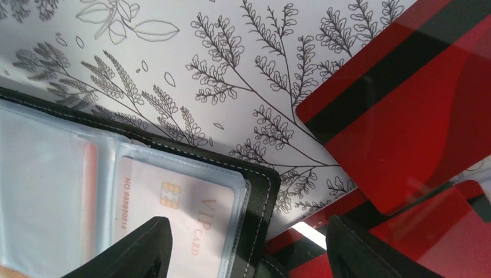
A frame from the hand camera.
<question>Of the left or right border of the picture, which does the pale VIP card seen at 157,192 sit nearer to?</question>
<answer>left</answer>
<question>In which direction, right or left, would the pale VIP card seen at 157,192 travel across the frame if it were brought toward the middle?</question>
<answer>right</answer>
